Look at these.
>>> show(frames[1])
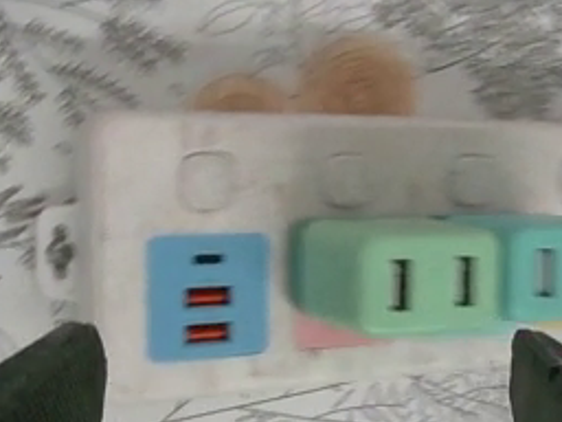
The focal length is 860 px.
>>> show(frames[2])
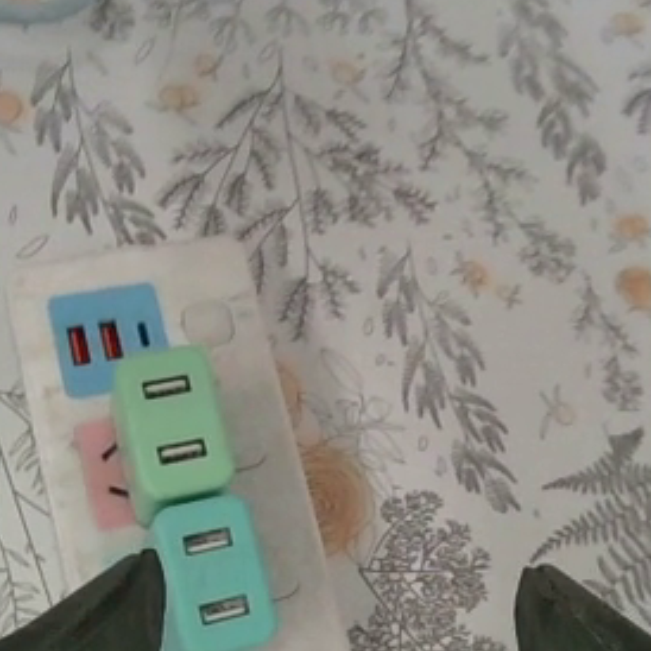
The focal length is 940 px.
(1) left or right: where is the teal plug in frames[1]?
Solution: right
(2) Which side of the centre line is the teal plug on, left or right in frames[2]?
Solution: left
